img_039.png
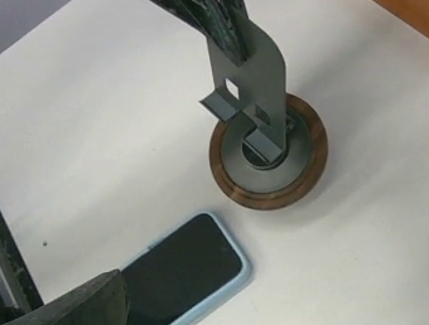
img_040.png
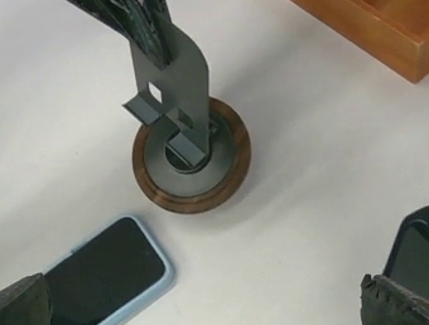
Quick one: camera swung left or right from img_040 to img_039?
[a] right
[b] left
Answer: b
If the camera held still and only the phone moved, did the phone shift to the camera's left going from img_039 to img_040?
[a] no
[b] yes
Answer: b
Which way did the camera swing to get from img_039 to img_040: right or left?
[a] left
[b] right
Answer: b
